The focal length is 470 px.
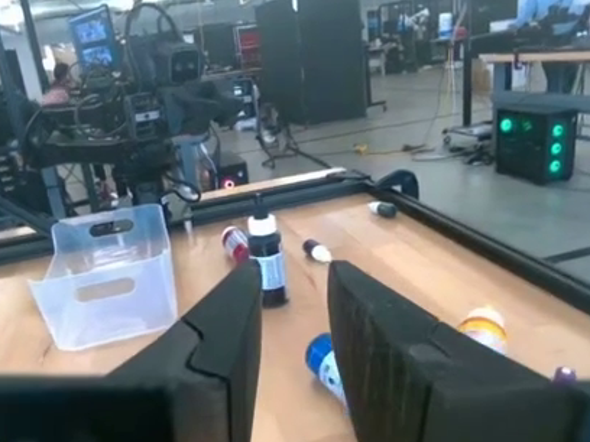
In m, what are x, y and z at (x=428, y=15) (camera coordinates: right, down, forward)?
(1.331, -2.073, 4.738)

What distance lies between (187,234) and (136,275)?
0.274 m

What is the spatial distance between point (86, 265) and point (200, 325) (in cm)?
59.4

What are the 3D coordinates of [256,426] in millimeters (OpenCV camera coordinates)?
(-28, 148, 335)

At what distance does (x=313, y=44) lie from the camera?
182.20 inches

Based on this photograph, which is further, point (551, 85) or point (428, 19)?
point (428, 19)

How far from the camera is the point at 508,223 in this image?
2845 mm

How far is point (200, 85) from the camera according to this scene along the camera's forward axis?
580 millimetres

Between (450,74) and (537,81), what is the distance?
1.121 metres

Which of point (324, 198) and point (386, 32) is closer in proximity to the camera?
point (324, 198)

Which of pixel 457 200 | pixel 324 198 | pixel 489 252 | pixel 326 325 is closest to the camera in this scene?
pixel 326 325

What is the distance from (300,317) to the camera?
0.467m

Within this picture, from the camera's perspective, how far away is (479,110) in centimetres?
463.5

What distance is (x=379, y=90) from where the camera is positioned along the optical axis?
16.771 ft

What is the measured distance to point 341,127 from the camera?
495.1 cm

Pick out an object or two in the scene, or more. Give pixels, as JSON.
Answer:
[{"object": "upright dark bottle", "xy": [268, 263]}]

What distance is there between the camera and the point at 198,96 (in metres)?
0.567

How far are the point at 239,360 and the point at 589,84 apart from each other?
4.110 metres
